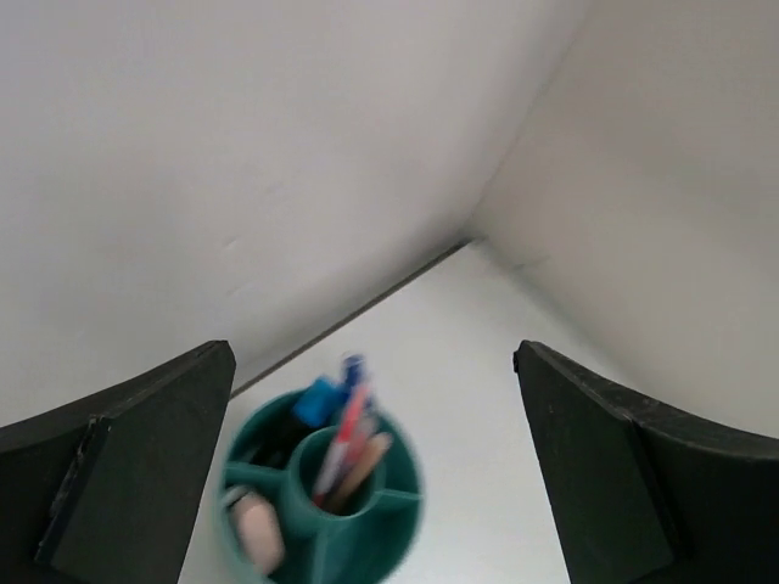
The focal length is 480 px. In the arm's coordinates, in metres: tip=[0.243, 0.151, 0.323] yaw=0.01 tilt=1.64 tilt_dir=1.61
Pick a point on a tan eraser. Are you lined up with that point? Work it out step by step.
Tan eraser: pixel (256, 520)
Where the gripper would land, going straight down: (243, 551)
Offset right in the picture ≈ 0.003 m
Offset up in the picture ≈ 0.018 m
Picture right, in the arm's axes = (cos(yaw), sin(yaw)) = (cos(0.01), sin(0.01)) = (1.000, 0.010)
Picture up, in the arm's axes = (-sin(yaw), cos(yaw)) = (-0.010, 1.000)
Move = offset right * picture right + offset up * picture up = 0.003 * (1.000, 0.010) + 0.018 * (-0.010, 1.000) = (0.003, 0.018) m
New position = tip + move = (0.243, 0.151) + (0.003, 0.018) = (0.246, 0.169) m
Distance to move = sqrt(0.003^2 + 0.018^2) = 0.018 m
Lined up (within 0.02 m)? 0.018 < 0.02, so yes
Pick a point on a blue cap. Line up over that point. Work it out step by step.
Blue cap: pixel (318, 404)
Where the gripper would land, going straight down: (243, 551)
Offset right in the picture ≈ 0.030 m
Offset up in the picture ≈ 0.097 m
Picture right, in the arm's axes = (cos(yaw), sin(yaw)) = (cos(0.01), sin(0.01)) = (1.000, 0.010)
Picture up, in the arm's axes = (-sin(yaw), cos(yaw)) = (-0.010, 1.000)
Move = offset right * picture right + offset up * picture up = 0.030 * (1.000, 0.010) + 0.097 * (-0.010, 1.000) = (0.029, 0.097) m
New position = tip + move = (0.243, 0.151) + (0.029, 0.097) = (0.272, 0.248) m
Distance to move = sqrt(0.029^2 + 0.097^2) = 0.101 m
Lined up to begin with (within 0.02 m)? 0.101 >= 0.02, so no
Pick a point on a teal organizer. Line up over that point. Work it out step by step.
Teal organizer: pixel (358, 546)
Where the gripper would land, going straight down: (243, 551)
Offset right in the picture ≈ 0.084 m
Offset up in the picture ≈ 0.016 m
Picture right, in the arm's axes = (cos(yaw), sin(yaw)) = (cos(0.01), sin(0.01)) = (1.000, 0.010)
Picture up, in the arm's axes = (-sin(yaw), cos(yaw)) = (-0.010, 1.000)
Move = offset right * picture right + offset up * picture up = 0.084 * (1.000, 0.010) + 0.016 * (-0.010, 1.000) = (0.084, 0.017) m
New position = tip + move = (0.243, 0.151) + (0.084, 0.017) = (0.327, 0.168) m
Distance to move = sqrt(0.084^2 + 0.017^2) = 0.086 m
Lined up to begin with (within 0.02 m)? 0.086 >= 0.02, so no
